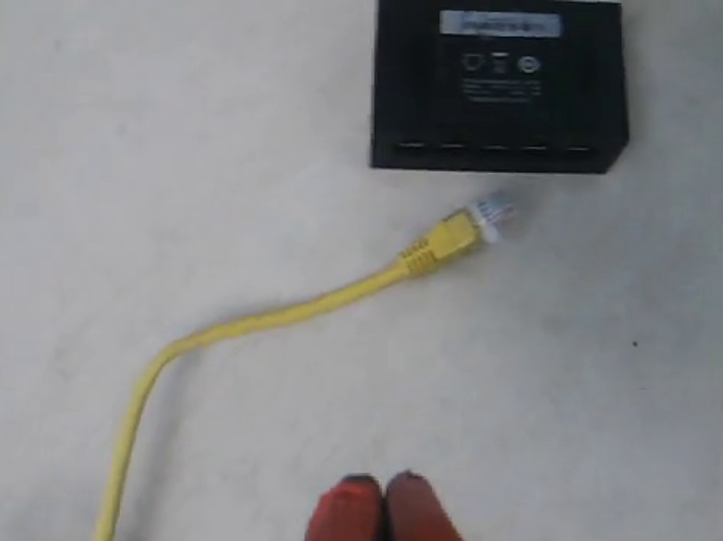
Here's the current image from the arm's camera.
Input: State the lateral offset of the plug at (494,211) with respect to the gripper tips. (Unit: cm)
Output: Right 3.5 centimetres.
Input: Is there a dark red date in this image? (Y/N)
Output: N.
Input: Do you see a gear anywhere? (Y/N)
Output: N.
